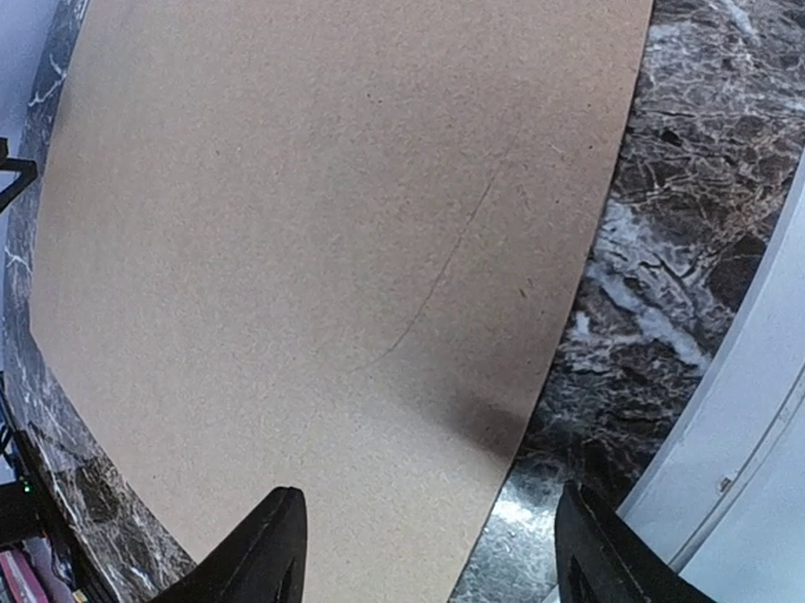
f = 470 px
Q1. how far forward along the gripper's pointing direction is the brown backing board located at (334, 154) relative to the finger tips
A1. 7.9 cm

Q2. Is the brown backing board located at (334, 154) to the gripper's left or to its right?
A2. left

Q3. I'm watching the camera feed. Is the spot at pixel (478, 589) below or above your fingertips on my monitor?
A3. below

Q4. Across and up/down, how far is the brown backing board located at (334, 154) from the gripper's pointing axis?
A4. left: 3.0 cm; up: 5.9 cm

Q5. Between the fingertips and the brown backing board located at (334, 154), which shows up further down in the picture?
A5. the fingertips

